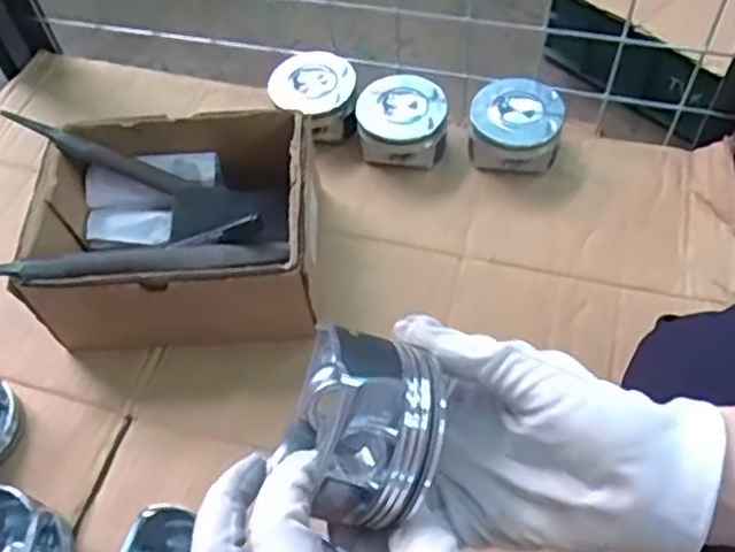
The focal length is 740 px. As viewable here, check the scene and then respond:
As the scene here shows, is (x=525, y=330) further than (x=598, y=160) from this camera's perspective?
No

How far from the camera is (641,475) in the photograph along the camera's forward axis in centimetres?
29.1

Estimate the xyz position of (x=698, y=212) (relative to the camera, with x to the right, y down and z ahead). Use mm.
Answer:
(264, -51, 587)

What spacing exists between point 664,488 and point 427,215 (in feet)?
1.157

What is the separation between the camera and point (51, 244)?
0.546 metres

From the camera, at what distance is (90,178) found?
57.2 cm

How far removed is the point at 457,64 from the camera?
102.3 cm

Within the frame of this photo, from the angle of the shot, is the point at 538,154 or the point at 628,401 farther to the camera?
the point at 538,154

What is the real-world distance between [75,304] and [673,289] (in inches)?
17.07

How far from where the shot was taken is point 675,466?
0.288m

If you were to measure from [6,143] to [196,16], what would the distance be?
398 millimetres

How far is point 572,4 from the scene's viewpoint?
0.863m

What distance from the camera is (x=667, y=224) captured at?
0.586 metres

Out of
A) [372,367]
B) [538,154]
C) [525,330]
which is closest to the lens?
[372,367]

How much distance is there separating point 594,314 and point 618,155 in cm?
16.5

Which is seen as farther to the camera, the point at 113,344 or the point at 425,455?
the point at 113,344

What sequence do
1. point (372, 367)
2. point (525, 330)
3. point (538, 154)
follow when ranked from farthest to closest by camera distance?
point (538, 154)
point (525, 330)
point (372, 367)

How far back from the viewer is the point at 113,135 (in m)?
0.558

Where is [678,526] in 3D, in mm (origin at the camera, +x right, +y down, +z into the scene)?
(124, 100, 295)

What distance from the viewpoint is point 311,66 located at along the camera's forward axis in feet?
2.066

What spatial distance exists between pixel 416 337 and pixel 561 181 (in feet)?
1.170

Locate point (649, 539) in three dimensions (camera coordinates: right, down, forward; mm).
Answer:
(115, 107, 301)
